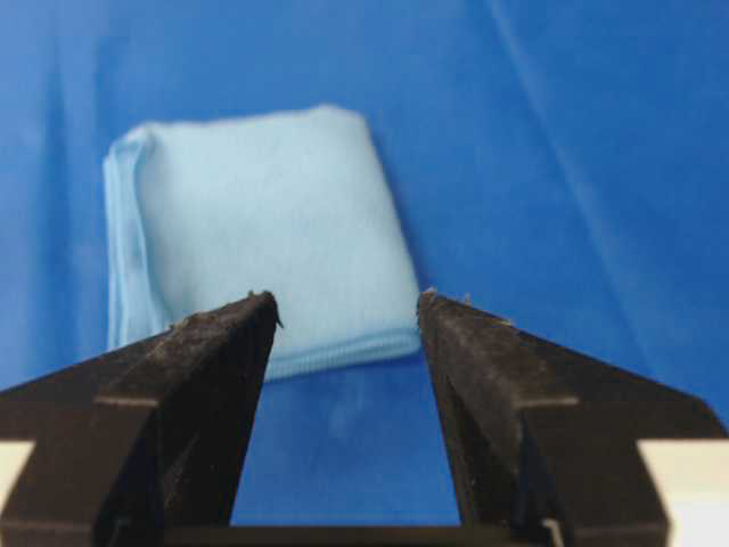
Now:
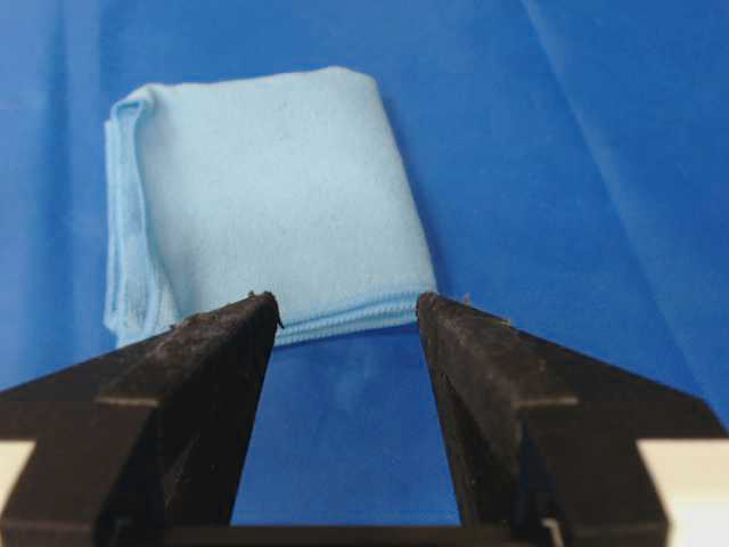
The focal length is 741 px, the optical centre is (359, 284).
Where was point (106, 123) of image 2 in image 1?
[105, 161]
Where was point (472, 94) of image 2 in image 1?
[456, 131]
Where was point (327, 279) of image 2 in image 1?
[321, 314]
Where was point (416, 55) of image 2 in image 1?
[402, 93]
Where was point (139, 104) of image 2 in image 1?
[138, 143]
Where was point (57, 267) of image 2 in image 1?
[60, 302]
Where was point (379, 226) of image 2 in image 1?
[371, 262]
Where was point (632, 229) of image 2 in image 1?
[609, 263]
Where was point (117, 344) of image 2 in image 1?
hidden
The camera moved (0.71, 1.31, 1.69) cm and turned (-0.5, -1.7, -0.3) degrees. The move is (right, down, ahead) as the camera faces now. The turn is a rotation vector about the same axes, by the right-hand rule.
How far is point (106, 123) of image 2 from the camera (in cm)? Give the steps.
Same point in image 1: (105, 161)
Lens distortion: small
Corrected for the turn = (105, 161) rotated by (0.5, 1.7, 0.3) degrees = (130, 154)
Shift in y = 154 − 123 = 31 px
Pixels from centre = 154 − 284 = -130 px
Depth = (focal length × move down − pixels from centre × move ahead) / shift = (741 × 1.31 − (-130) × 1.69) / 31 = (970.71 − (-219.7)) / 31 = 1190.41 / 31 = 38.4 cm
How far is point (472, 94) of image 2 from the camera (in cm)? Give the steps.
Same point in image 1: (456, 131)
Lens distortion: small
Corrected for the turn = (456, 131) rotated by (0.5, 1.7, 0.3) degrees = (479, 124)
Shift in y = 124 − 94 = 30 px
Pixels from centre = 124 − 284 = -160 px
Depth = (focal length × move down − pixels from centre × move ahead) / shift = (741 × 1.31 − (-160) × 1.69) / 30 = (970.71 − (-270.4)) / 30 = 1241.11 / 30 = 41.4 cm
